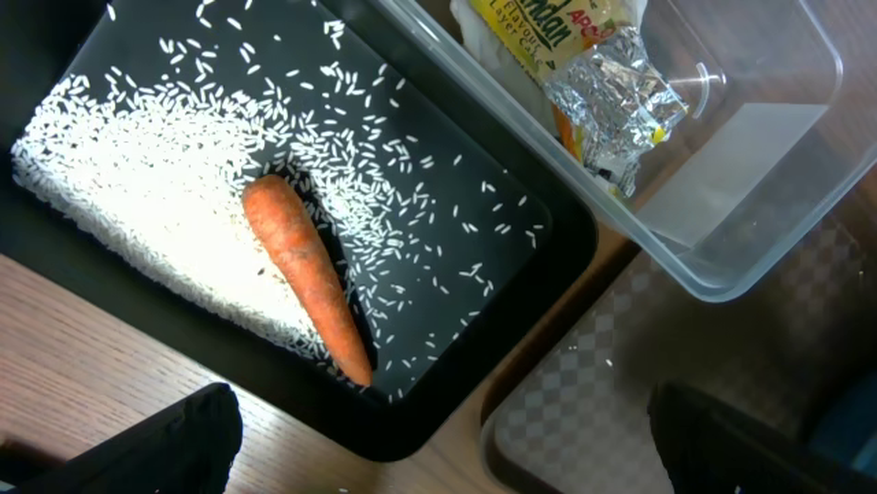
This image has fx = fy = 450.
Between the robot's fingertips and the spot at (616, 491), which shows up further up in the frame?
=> The robot's fingertips.
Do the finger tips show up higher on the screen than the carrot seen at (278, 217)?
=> No.
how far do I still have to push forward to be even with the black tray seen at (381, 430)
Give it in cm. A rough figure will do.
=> 13cm.
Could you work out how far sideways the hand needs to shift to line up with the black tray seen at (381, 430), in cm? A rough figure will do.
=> 4cm left.
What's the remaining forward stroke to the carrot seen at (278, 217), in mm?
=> 134mm.
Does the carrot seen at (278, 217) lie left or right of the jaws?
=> Left.
